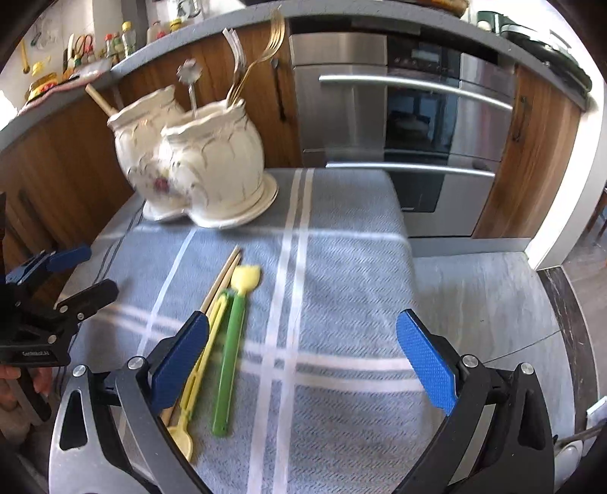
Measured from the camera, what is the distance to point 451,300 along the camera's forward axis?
672 millimetres

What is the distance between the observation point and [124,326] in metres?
0.165

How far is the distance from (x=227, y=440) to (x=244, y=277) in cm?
12.8

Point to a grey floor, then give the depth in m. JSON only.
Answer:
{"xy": [493, 304], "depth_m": 0.623}

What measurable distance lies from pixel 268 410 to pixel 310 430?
2.9cm

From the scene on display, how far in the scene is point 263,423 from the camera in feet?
0.369

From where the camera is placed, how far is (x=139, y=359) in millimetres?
64

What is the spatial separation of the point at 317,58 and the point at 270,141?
0.765 ft

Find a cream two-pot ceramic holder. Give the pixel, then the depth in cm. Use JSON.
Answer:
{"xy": [197, 160], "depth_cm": 16.5}

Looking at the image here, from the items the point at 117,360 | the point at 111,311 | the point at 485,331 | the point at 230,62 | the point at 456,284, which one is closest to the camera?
the point at 117,360

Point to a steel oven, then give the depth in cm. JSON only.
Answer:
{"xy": [417, 125], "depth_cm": 45.7}

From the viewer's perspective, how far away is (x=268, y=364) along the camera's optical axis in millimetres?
140

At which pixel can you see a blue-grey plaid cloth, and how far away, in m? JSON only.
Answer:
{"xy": [342, 266], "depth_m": 0.189}

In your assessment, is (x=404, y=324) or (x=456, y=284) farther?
(x=456, y=284)

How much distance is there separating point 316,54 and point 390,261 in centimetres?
44.9

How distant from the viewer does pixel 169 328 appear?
164 mm

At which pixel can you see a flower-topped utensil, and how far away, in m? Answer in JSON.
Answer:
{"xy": [189, 76], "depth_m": 0.181}

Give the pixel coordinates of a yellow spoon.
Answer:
[197,365]

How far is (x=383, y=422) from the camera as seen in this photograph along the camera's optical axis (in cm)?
10.4

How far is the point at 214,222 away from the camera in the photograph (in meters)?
0.213

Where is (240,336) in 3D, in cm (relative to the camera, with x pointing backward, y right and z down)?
(-15.5, -4.3, 6.2)

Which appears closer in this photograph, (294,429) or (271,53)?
(294,429)

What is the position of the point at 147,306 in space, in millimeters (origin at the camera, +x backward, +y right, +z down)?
(-179, -142, 54)
